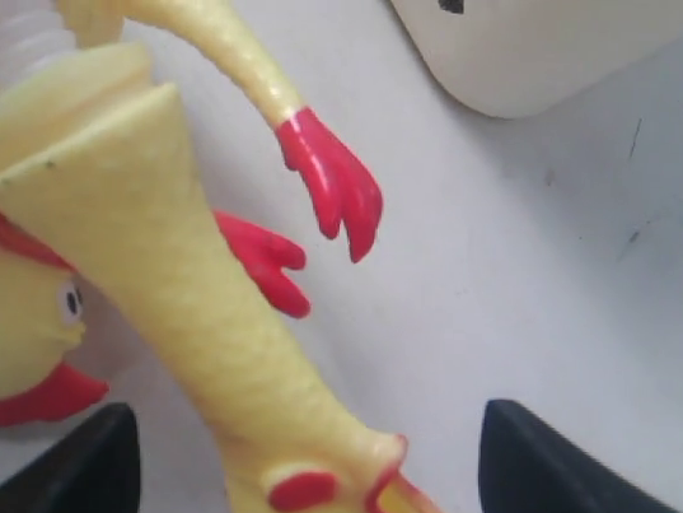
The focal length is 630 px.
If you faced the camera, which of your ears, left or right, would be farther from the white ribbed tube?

left

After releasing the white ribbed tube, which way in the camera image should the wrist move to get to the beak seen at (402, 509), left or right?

right

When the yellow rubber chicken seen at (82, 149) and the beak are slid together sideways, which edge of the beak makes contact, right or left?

left

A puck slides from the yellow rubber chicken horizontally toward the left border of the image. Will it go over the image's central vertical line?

no

